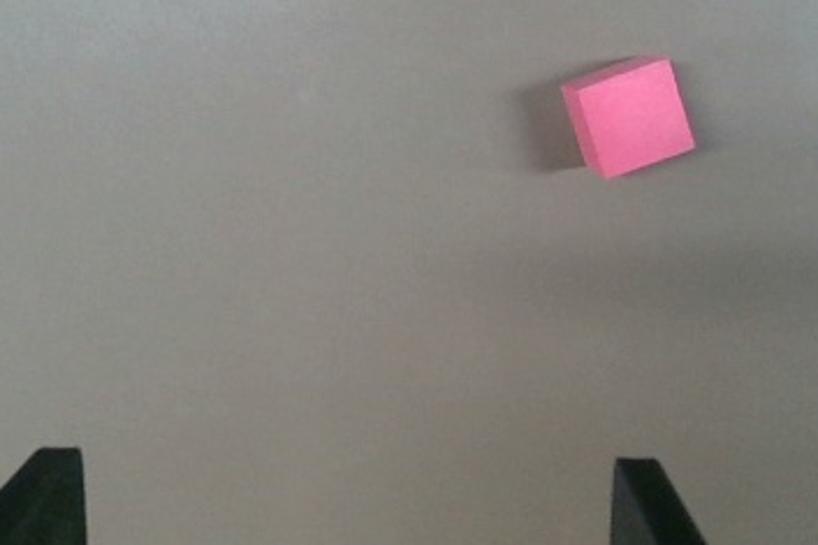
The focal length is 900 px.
- Looking at the pink cube, how wide is it?
- approximately 6.6 cm
- please estimate depth for the pink cube
- approximately 55.2 cm
